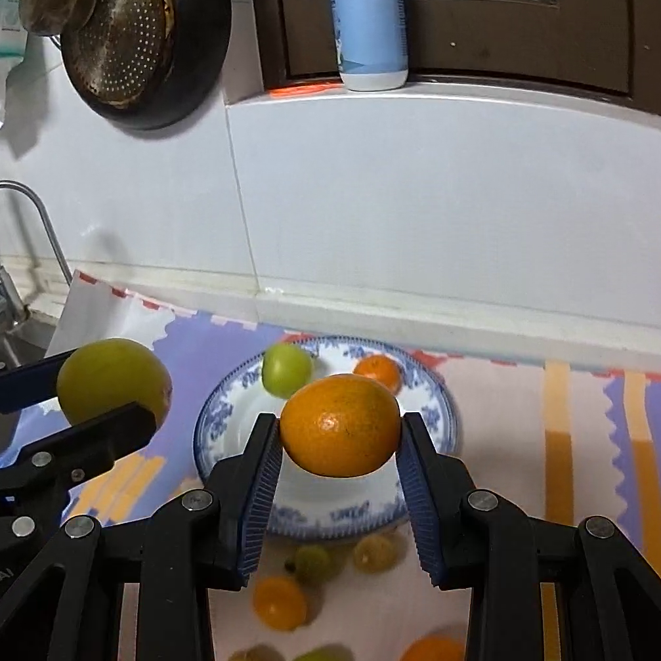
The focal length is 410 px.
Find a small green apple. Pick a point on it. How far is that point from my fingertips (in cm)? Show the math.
Where the fingertips would meet: pixel (342, 426), depth: about 12.9 cm
Small green apple: pixel (288, 367), depth: about 34.5 cm
Forward = object depth - fingertip depth = 34.5 - 12.9 = 21.6 cm
Right of the fingertips: about -4.5 cm
Down from the fingertips: about 0.8 cm
Straight-line distance = sqrt(forward^2 + right^2 + down^2) = sqrt(21.6^2 + (-4.5)^2 + 0.8^2) = 22.1 cm
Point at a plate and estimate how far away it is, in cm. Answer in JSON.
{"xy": [228, 422], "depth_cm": 33.7}
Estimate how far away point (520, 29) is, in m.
0.263
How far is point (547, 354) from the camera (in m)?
0.351
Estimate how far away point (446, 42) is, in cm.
29.6
